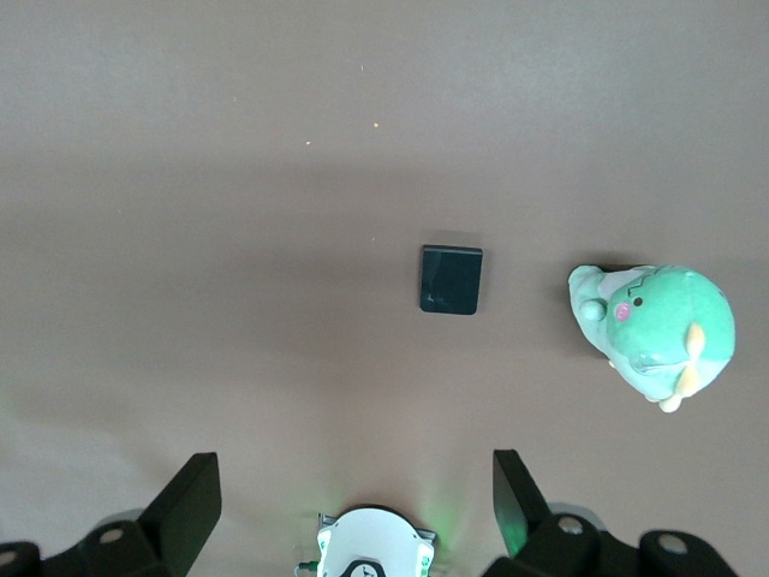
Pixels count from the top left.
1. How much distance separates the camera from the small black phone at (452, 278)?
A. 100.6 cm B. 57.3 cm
B
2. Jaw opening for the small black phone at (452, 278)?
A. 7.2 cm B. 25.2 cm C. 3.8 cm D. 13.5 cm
A
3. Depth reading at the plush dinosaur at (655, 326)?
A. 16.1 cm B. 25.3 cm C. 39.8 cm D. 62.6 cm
C
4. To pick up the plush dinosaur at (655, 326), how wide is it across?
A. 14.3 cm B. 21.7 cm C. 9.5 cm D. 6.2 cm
A
